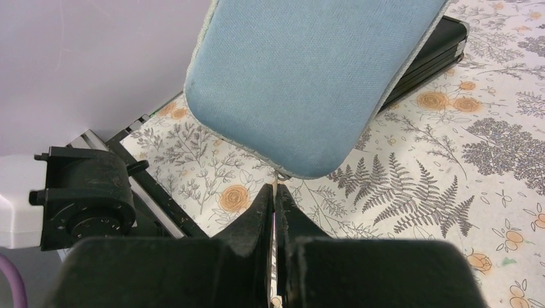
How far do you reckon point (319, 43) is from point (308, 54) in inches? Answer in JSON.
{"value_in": 0.2}
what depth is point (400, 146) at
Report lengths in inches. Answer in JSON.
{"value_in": 13.8}
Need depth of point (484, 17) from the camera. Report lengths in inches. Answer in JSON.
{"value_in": 18.6}
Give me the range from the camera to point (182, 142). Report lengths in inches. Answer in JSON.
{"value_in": 17.5}
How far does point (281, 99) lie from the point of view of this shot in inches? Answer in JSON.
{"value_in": 4.0}
